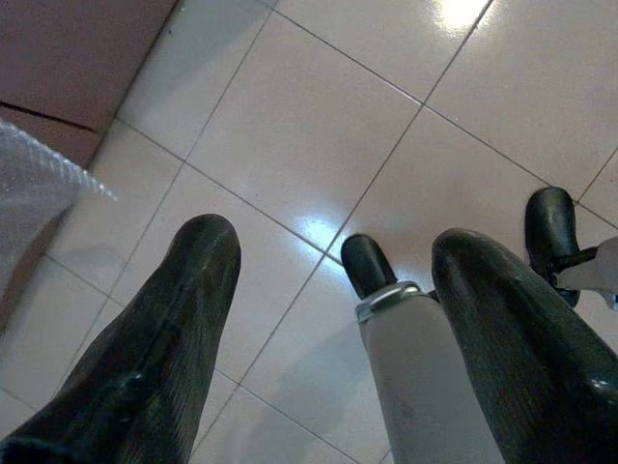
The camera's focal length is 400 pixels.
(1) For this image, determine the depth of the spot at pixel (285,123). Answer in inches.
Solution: 25.7
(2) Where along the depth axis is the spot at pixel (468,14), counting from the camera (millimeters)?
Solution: 601
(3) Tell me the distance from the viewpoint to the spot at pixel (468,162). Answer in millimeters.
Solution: 632
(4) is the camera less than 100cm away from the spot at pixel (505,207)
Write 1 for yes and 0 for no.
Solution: 1
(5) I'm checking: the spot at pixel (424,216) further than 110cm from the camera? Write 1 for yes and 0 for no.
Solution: 0
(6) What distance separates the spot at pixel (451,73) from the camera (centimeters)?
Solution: 61.0
